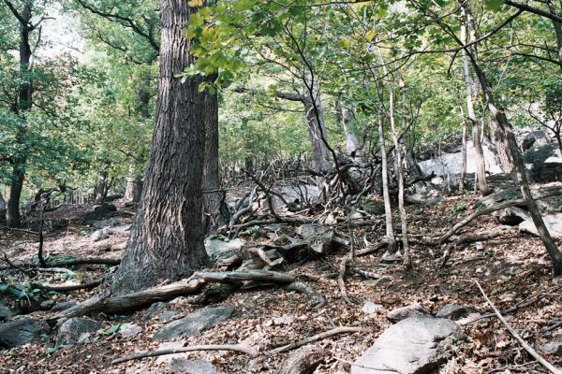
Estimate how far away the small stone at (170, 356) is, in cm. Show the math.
Edge pixels: (158, 348), (186, 342)
Physical size ≈ 24.0 cm
Size in the image = √((186 - 158)² + (348 - 342)²) = 29 px
Focal length ≈ 380 px
Distance = focal length × physical size / size in the image = 380 × 24.0 / 29 = 314.5 cm
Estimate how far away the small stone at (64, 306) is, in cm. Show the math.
Edge pixels: (51, 308), (78, 302)
Physical size ≈ 34.3 cm
Size in the image = √((78 - 51)² + (308 - 302)²) = 28 px
Distance = focal length × physical size / size in the image = 380 × 34.3 / 28 = 465.5 cm
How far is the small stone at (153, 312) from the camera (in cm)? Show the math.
Edge pixels: (141, 319), (168, 303)
Physical size ≈ 34.1 cm
Size in the image = √((168 - 141)² + (319 - 303)²) = 31 px
Distance = focal length × physical size / size in the image = 380 × 34.1 / 31 = 418.0 cm
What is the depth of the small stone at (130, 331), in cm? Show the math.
Edge pixels: (118, 330), (141, 330)
Physical size ≈ 22.9 cm
Size in the image = 141 - 118 = 23 px
Distance = focal length × physical size / size in the image = 380 × 22.9 / 23 = 378.3 cm
